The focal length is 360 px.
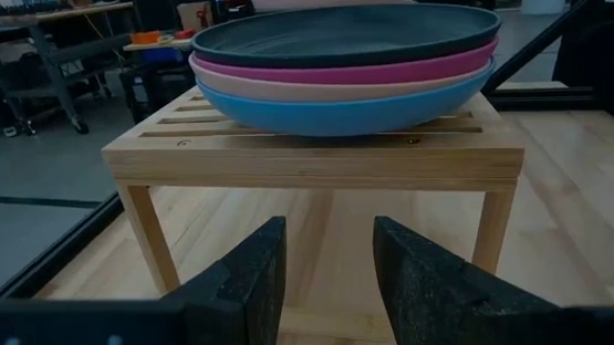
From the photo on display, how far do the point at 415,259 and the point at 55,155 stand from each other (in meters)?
3.366

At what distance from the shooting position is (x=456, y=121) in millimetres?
218

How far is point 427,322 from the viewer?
0.073m

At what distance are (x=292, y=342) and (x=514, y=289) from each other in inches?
9.68

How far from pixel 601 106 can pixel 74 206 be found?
2379 mm

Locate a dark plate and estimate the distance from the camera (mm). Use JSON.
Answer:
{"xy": [345, 29], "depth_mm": 284}

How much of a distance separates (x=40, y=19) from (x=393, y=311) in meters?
4.004

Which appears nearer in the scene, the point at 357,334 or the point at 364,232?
the point at 357,334

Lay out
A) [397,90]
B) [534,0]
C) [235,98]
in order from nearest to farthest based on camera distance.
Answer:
[397,90] < [235,98] < [534,0]

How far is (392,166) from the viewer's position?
0.197 meters

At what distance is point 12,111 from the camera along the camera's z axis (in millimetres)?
3285

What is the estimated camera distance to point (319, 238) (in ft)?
1.272

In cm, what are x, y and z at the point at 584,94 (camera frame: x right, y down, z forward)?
(51.2, -14.4, 65.9)

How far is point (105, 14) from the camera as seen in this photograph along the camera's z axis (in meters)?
3.572

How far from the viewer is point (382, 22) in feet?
0.894

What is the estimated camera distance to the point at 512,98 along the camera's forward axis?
0.669 m

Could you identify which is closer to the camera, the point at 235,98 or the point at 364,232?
the point at 235,98

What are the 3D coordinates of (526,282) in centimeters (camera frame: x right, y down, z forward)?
(19.3, 9.7, 31.4)
